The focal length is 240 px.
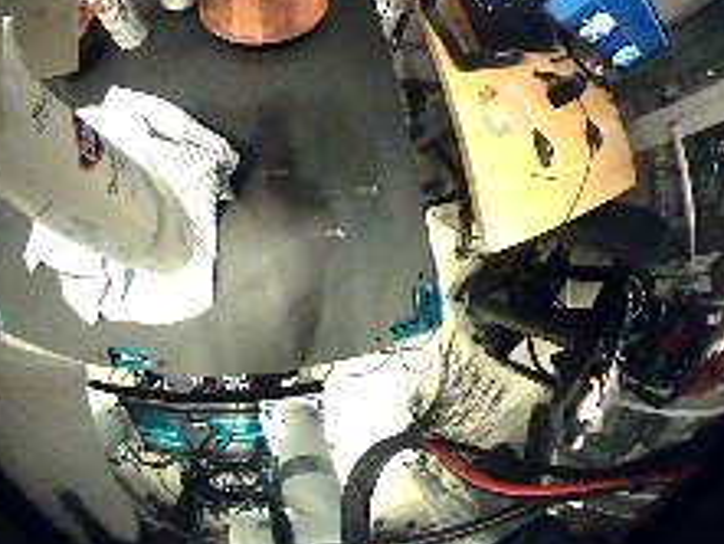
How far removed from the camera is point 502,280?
1.247m

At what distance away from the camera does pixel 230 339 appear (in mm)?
370

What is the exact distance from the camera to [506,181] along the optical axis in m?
0.487

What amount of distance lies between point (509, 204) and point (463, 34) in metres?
0.456

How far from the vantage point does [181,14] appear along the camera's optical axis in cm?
22.3

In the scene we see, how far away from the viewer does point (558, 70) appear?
0.538 meters

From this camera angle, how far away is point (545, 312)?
134.3cm

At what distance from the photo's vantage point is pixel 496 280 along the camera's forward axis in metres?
1.235

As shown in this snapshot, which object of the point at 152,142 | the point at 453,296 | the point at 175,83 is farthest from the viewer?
the point at 453,296

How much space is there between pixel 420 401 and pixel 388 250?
4.562 feet

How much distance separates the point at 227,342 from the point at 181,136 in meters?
0.326

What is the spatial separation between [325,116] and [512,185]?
17.45 inches

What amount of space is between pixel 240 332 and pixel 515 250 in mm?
1384

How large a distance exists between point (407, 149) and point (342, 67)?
0.201 metres

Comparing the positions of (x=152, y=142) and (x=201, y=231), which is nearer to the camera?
(x=152, y=142)

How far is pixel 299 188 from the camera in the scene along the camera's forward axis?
361 millimetres

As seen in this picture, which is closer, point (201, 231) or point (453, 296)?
point (201, 231)

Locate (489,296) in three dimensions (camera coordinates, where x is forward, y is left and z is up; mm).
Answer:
(1224, -641, -157)

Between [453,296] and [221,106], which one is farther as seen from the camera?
[453,296]

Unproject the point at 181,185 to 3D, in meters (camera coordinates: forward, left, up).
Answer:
(0.269, 0.245, 0.099)

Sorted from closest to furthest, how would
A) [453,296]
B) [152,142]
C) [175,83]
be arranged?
[152,142], [175,83], [453,296]

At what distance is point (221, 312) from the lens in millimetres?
360

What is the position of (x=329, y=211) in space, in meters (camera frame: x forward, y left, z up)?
(0.380, 0.052, 0.093)
